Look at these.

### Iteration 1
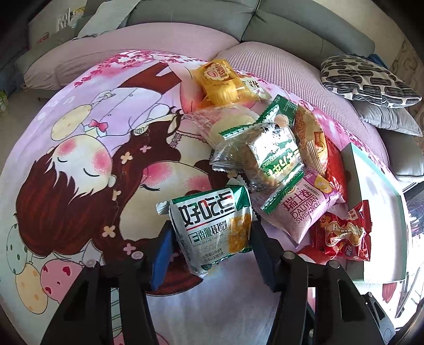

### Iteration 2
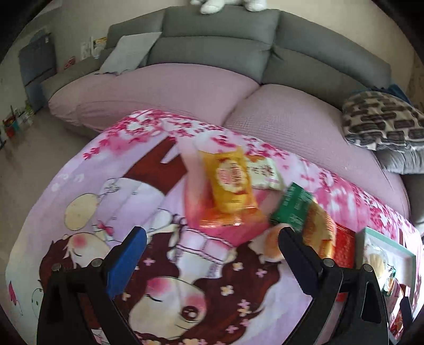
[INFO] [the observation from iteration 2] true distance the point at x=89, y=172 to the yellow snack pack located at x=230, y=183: 23.0 cm
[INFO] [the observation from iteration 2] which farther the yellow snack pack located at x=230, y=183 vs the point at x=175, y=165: the point at x=175, y=165
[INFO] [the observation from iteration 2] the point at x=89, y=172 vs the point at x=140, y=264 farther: the point at x=89, y=172
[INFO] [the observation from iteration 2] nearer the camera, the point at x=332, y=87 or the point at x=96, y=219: the point at x=96, y=219
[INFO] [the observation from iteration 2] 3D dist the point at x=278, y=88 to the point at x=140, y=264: 77.6 cm
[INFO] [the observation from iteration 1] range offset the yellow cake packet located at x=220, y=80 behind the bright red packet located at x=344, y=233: 5.9 cm
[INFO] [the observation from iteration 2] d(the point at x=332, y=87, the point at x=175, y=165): 83.5 cm
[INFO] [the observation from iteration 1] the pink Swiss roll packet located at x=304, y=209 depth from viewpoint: 11.8 cm
